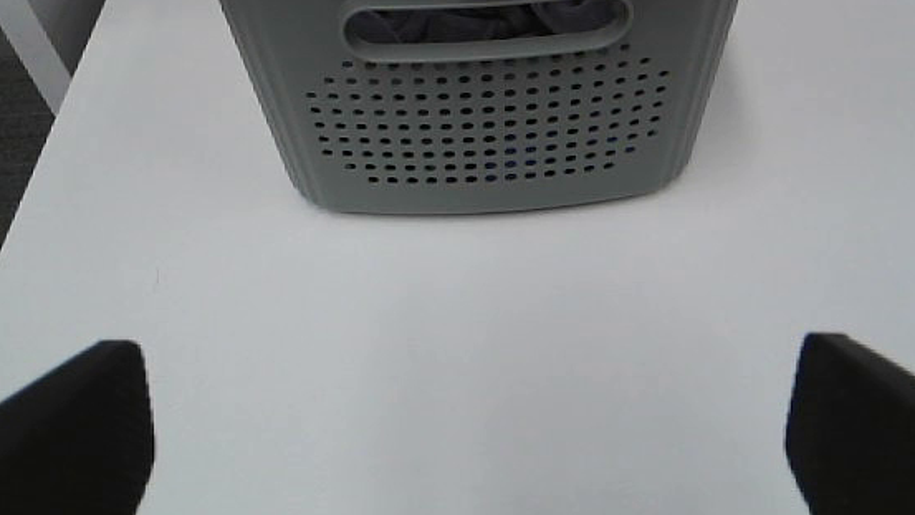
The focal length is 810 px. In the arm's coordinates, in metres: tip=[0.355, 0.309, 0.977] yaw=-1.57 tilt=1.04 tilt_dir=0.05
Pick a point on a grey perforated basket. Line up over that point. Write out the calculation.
Grey perforated basket: at (490, 136)
Where the gripper would land: below the image
Offset right in the image ≈ 0.000 m
Offset up in the image ≈ 0.214 m
Image right, in the arm's axes = (cos(yaw), sin(yaw)) = (cos(-1.57), sin(-1.57)) = (0.001, -1.000)
Image up, in the arm's axes = (-sin(yaw), cos(yaw)) = (1.000, 0.001)
Move = offset right × image right + offset up × image up = 0.000 × (0.001, -1.000) + 0.214 × (1.000, 0.001) = (0.214, 0.000) m
Target = tip + move = (0.355, 0.309) + (0.214, 0.000) = (0.569, 0.309) m
Length of the move = √(0.214² + 0.000²) = 0.214 m
Lined up before moving (within 0.02 m)? 0.214 ≥ 0.02, so no
